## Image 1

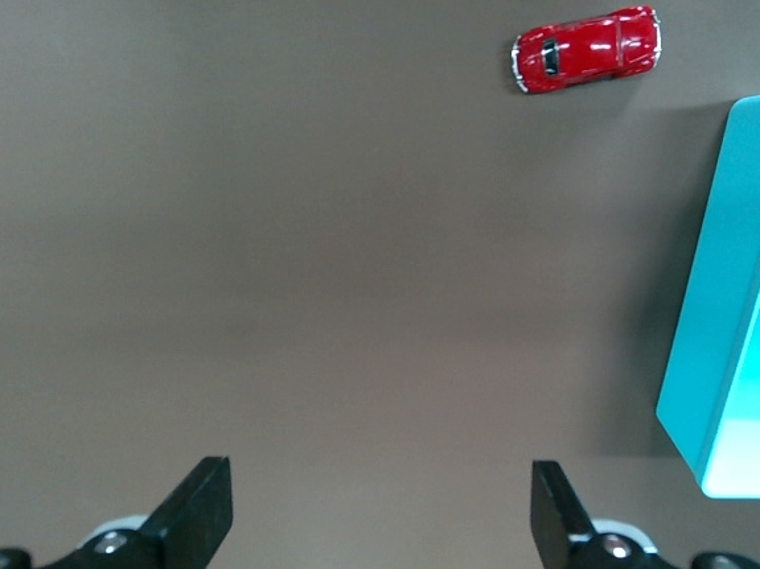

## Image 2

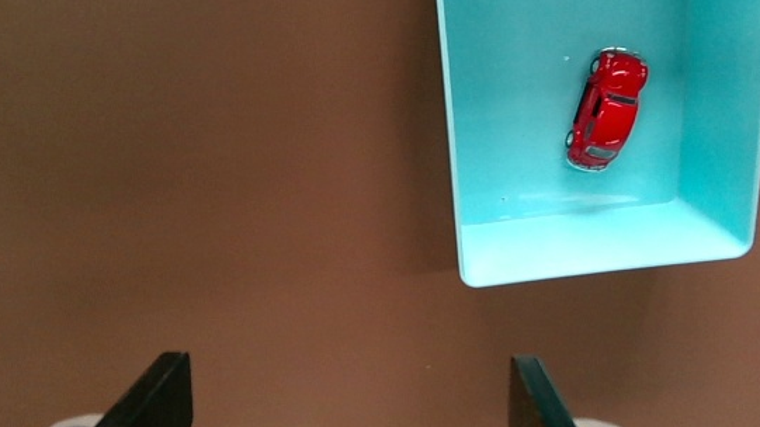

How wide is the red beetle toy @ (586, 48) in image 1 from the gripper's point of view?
Probably around 4.2 cm.

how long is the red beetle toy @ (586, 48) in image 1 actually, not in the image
About 11.0 cm, I think.

